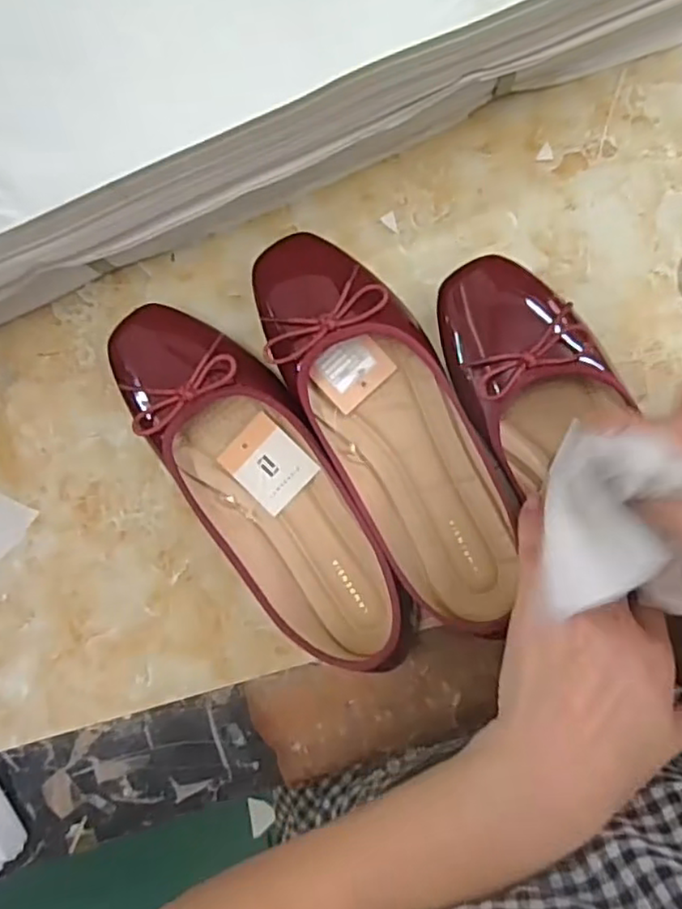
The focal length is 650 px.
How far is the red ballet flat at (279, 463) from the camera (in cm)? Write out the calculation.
Endpoints: (137, 309), (394, 666)
Physical size ≈ 26.1 cm
Size in the image = √((394 - 137)² + (666 - 309)²) = 440 px
Distance from the camera = focal length × physical size / size in the image = 650 × 26.1 / 440 = 38.6 cm
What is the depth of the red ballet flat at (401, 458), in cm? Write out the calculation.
Endpoints: (277, 240), (505, 628)
Physical size ≈ 26.4 cm
Size in the image = √((505 - 277)² + (628 - 240)²) = 450 px
Distance from the camera = focal length × physical size / size in the image = 650 × 26.4 / 450 = 38.1 cm
